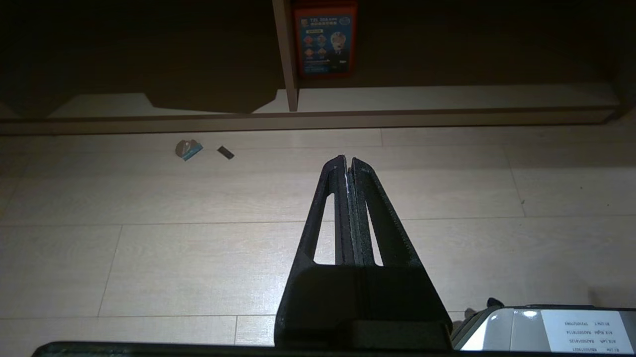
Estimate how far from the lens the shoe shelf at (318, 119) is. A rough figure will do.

80 cm or so.

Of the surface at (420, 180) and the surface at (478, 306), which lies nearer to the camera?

The surface at (478, 306) is in front.

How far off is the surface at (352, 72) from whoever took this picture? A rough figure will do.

82 cm.

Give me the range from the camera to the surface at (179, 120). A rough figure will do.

Approximately 79 cm.

